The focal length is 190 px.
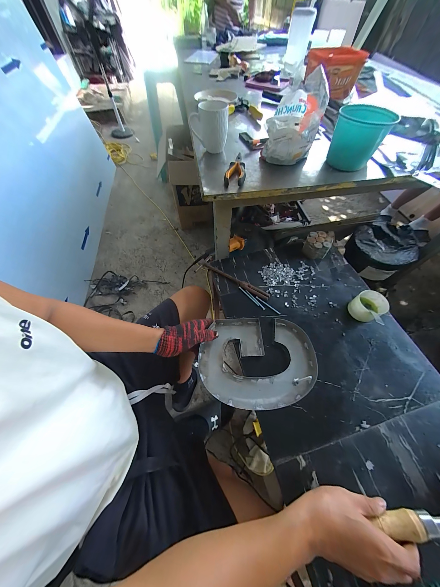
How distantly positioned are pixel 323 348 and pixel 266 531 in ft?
1.083

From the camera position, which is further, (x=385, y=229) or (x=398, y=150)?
(x=385, y=229)

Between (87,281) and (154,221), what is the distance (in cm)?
67.7

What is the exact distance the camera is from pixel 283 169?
0.548m

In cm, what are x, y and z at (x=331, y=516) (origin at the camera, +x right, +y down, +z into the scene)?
(15.4, 30.7, 25.9)

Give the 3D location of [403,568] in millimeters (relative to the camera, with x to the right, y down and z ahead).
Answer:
(225, 338, 232)

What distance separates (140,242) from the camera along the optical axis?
1427 mm

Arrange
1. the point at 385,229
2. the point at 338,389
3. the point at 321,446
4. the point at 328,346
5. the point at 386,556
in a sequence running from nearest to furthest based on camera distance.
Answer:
the point at 386,556 < the point at 321,446 < the point at 338,389 < the point at 328,346 < the point at 385,229

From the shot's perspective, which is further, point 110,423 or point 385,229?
point 385,229

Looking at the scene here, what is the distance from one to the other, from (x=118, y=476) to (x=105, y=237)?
1517mm

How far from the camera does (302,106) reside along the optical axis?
0.482 meters

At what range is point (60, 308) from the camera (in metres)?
0.373

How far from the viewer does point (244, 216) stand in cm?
126.0

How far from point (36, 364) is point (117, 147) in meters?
2.648

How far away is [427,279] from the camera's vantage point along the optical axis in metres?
1.270

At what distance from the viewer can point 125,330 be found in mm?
397

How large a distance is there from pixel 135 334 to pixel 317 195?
2.043ft

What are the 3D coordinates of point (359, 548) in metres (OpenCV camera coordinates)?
(0.177, 0.323, 0.239)

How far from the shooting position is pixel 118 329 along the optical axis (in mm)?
396

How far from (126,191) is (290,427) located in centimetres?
215.8

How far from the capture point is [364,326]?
0.478 metres

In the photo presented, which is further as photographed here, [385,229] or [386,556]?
[385,229]

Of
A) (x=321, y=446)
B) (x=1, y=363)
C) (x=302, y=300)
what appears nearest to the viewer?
(x=1, y=363)
